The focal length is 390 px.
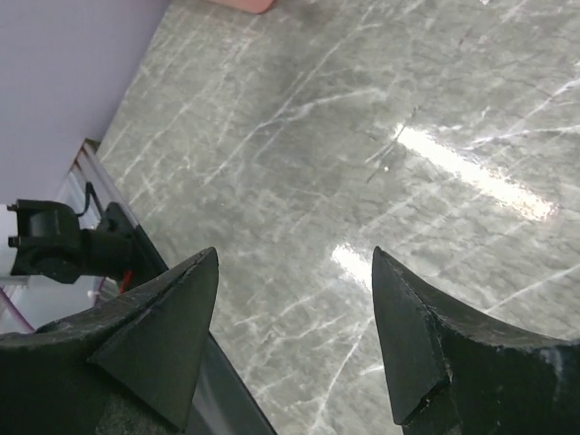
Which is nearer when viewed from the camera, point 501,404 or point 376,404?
point 501,404

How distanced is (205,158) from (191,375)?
408 millimetres

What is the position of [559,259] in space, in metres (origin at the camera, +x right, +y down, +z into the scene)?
(0.177, 0.028, 0.245)

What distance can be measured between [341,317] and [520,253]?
15.2cm

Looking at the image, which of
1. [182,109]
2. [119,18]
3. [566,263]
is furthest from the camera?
[119,18]

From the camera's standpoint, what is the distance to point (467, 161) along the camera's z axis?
0.293 m

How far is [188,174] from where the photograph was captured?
1.691 feet

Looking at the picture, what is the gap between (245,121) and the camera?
18.27 inches

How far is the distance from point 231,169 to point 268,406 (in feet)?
0.854

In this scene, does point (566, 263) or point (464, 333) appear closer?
point (464, 333)

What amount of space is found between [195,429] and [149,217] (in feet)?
0.928

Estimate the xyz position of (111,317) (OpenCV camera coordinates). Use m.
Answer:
(-0.037, 0.021, 0.083)

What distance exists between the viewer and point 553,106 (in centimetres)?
26.2

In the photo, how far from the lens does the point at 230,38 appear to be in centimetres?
51.3

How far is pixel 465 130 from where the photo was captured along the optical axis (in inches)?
11.75

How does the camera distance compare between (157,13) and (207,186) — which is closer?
(207,186)

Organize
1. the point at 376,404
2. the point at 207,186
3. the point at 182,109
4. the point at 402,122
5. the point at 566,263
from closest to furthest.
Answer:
the point at 566,263, the point at 376,404, the point at 402,122, the point at 207,186, the point at 182,109

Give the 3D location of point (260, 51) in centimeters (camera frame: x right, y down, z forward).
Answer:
(-3.6, -20.3, 47.0)

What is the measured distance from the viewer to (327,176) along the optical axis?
374 mm

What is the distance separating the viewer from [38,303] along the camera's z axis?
2.397 ft

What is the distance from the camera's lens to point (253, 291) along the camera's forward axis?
408mm

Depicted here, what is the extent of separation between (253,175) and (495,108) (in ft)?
0.831

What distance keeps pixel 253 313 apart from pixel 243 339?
0.031 meters
